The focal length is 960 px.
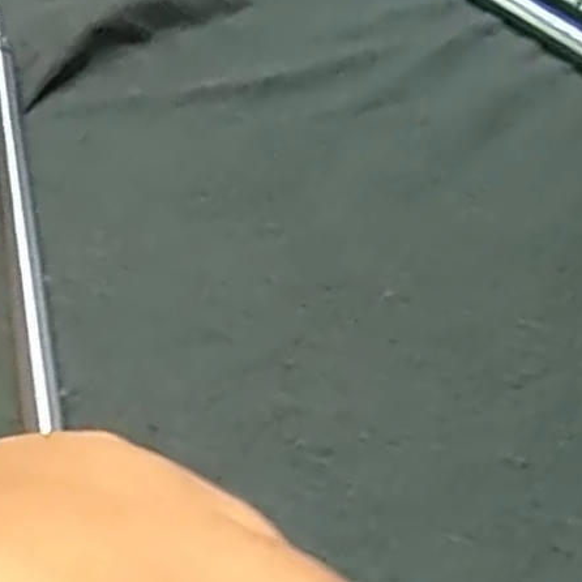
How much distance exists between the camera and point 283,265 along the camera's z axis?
201 millimetres

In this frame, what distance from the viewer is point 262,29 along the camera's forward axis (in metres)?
0.263

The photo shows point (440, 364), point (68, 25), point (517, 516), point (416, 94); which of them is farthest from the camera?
point (68, 25)

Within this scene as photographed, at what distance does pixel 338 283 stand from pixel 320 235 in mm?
14

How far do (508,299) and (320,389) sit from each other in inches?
1.70

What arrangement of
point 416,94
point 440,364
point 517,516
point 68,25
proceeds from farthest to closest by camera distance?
1. point 68,25
2. point 416,94
3. point 440,364
4. point 517,516

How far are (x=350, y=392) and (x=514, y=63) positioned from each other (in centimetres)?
11.3

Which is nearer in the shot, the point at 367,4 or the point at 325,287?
the point at 325,287

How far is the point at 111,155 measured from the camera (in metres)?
0.228

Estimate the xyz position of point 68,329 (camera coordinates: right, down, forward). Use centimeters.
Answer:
(-4.3, 0.7, 19.0)

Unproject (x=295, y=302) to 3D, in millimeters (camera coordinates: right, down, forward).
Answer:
(1, 2, 196)

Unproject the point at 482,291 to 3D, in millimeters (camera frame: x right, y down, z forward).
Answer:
(39, 0, 195)

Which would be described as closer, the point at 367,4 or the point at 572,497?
the point at 572,497

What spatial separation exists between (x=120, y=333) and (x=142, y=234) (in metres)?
0.029

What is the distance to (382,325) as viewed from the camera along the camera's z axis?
193mm

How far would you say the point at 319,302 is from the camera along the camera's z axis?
0.197 m

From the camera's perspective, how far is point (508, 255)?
200mm

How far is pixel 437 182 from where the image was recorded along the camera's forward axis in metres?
0.217

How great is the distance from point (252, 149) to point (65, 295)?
60 mm

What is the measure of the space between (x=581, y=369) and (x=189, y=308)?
7.7cm

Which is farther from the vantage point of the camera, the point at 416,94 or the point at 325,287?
the point at 416,94

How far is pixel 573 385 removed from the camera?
0.178 metres

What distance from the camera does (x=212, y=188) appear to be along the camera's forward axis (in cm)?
22.1
